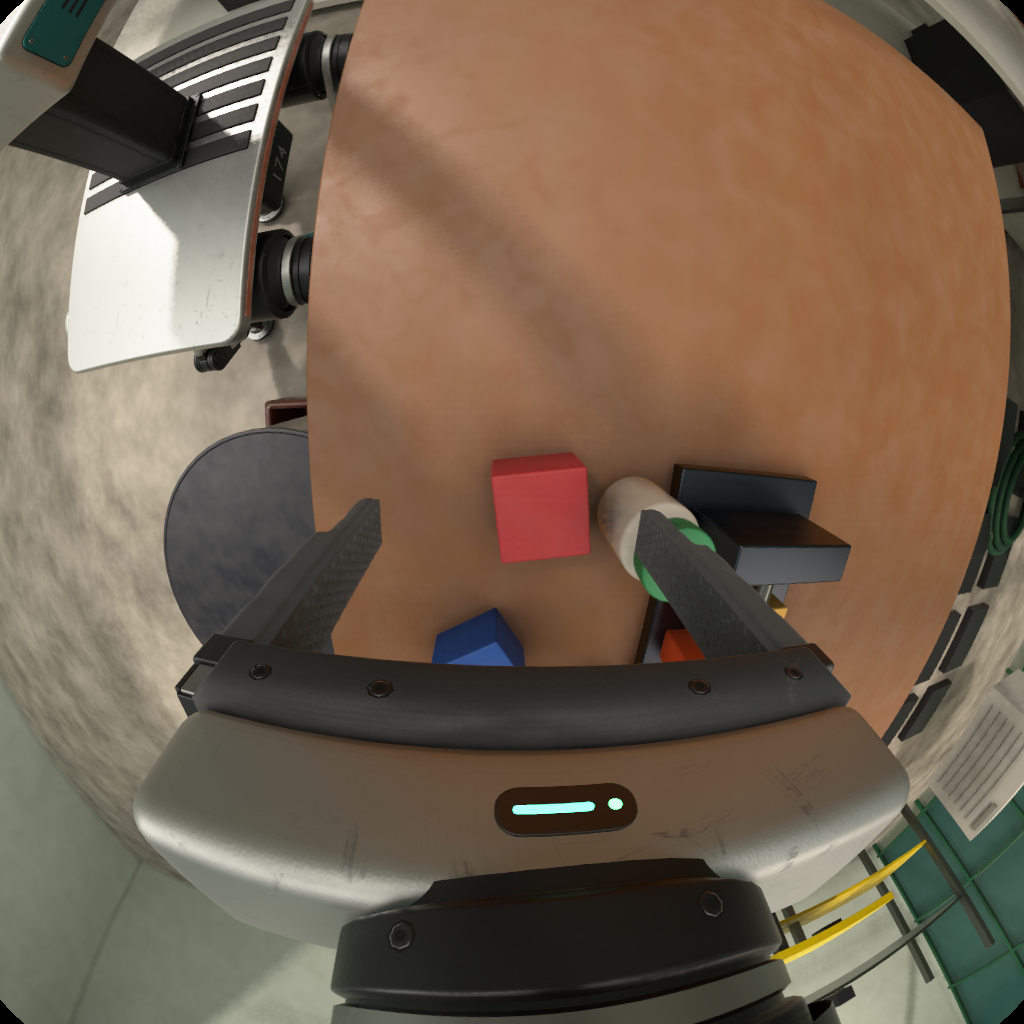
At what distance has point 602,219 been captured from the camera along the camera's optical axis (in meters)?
0.250

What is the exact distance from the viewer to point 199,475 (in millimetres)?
526

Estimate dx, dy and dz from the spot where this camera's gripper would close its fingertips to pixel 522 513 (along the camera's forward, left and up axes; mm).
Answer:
(59, -7, 6)

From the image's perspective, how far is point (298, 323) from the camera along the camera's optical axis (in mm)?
950

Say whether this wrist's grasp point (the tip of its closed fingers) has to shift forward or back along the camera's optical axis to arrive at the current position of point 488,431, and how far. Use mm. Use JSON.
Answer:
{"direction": "forward", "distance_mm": 91}

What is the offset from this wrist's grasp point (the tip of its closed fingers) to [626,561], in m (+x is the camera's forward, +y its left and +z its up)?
(0.049, -0.071, -0.023)

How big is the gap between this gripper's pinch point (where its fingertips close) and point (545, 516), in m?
0.064

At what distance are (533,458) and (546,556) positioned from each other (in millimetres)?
69

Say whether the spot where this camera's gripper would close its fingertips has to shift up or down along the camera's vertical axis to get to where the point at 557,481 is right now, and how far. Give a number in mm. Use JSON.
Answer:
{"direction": "up", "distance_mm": 26}

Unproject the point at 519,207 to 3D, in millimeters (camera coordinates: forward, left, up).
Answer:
(246, -5, 213)

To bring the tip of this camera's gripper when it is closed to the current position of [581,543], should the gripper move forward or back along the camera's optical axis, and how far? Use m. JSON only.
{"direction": "forward", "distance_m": 0.067}

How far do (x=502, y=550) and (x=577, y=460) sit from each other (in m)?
0.077

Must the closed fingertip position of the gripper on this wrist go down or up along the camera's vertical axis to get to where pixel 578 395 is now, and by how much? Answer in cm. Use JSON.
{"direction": "up", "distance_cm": 9.0}

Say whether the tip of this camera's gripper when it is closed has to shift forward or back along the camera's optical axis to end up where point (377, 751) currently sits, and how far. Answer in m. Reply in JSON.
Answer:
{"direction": "back", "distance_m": 0.154}

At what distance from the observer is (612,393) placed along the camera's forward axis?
0.961ft

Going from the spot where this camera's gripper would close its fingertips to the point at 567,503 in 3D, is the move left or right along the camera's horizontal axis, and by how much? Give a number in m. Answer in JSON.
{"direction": "right", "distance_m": 0.035}

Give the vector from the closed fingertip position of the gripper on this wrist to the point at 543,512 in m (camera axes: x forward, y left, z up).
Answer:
(0.059, -0.020, 0.007)

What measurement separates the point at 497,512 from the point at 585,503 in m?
0.056

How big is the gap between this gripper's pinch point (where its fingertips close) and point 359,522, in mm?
74

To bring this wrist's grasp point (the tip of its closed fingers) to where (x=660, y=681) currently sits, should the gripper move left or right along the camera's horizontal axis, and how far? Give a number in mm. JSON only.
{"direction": "right", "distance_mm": 28}
